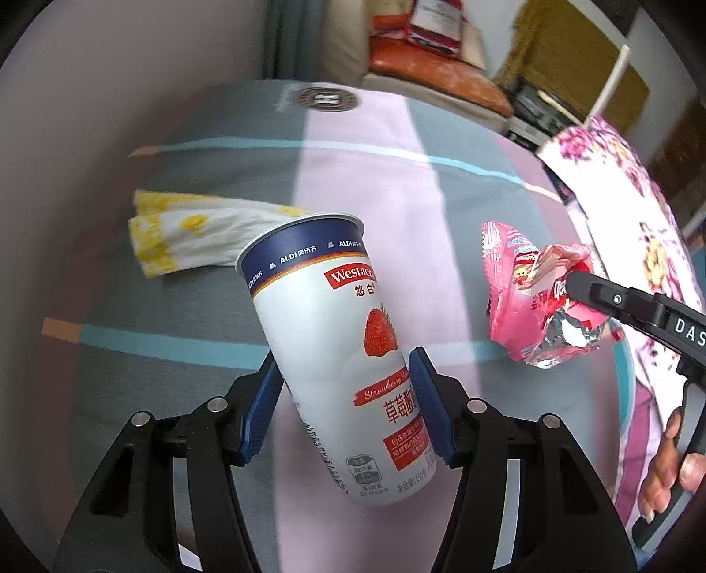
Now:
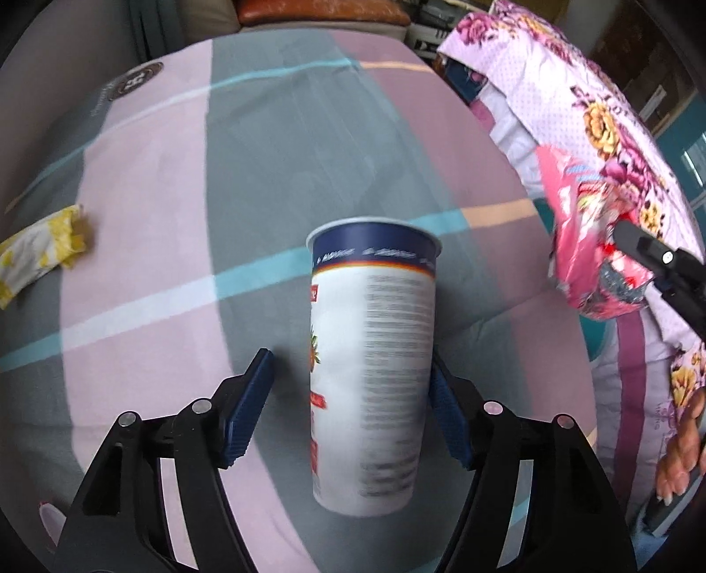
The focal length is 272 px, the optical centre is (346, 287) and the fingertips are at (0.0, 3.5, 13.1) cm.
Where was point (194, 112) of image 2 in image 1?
[428, 181]
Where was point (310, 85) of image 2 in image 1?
[505, 198]
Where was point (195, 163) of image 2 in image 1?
[444, 237]
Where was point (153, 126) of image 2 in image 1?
[387, 172]
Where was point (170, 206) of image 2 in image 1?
[428, 267]
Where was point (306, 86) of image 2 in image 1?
[502, 198]
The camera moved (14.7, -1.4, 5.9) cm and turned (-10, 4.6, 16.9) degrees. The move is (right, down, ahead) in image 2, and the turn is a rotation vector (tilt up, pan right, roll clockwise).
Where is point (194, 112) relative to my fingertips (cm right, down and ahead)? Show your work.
Match in image 1: (428, 181)
Lens distortion: too large to triangulate
Depth by eye ≈ 16.6 cm
Right of the camera ≈ -12.7 cm
Down from the camera ≈ -14.6 cm
Offset = (right, down, depth) - fingertips = (-12.7, -14.6, 16.6) - (0.0, 3.5, 13.1) = (-12.7, -18.1, 3.5) cm
Would closing now pinch that exact spot? no
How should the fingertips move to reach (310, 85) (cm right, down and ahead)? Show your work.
Match in image 1: (505, 198)
Lens distortion: too large to triangulate
Depth by eye ≈ 18.9 cm
Right of the camera ≈ -3.1 cm
Down from the camera ≈ -17.7 cm
Offset = (right, down, depth) - fingertips = (-3.1, -17.7, 18.9) - (0.0, 3.5, 13.1) = (-3.1, -21.2, 5.8) cm
Would closing now pinch that exact spot? no
